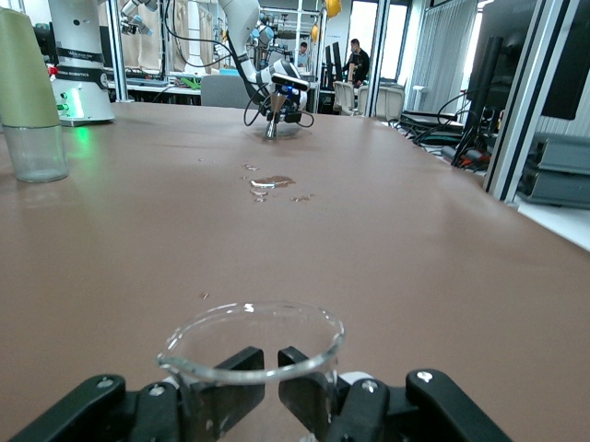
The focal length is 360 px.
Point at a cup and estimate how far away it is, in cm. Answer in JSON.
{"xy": [249, 373], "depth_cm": 10.7}
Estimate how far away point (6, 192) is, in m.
0.51
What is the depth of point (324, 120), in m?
1.51
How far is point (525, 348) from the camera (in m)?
0.28
